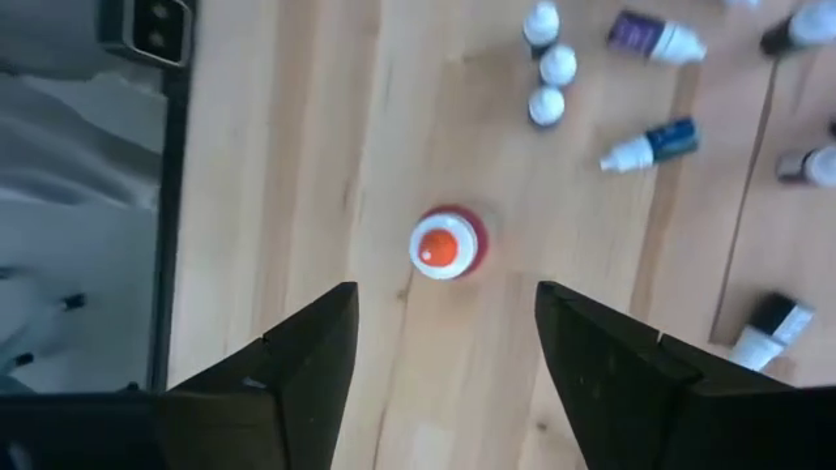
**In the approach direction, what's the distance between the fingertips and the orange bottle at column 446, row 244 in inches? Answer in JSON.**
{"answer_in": 2.4}

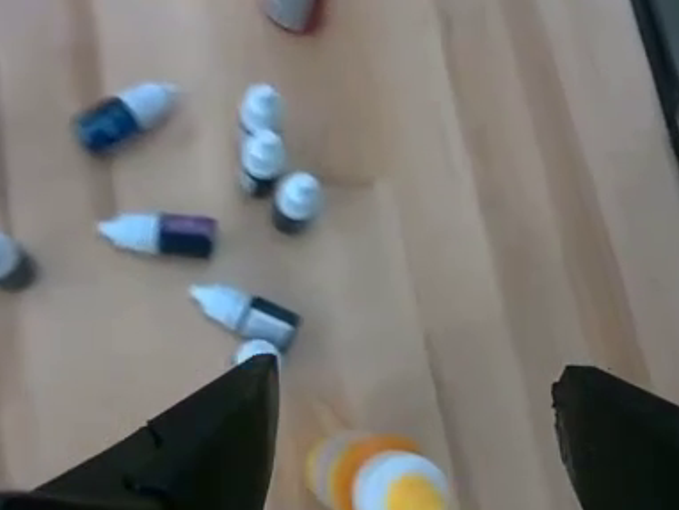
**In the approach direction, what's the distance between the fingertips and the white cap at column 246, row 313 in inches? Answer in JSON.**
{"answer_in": 5.1}

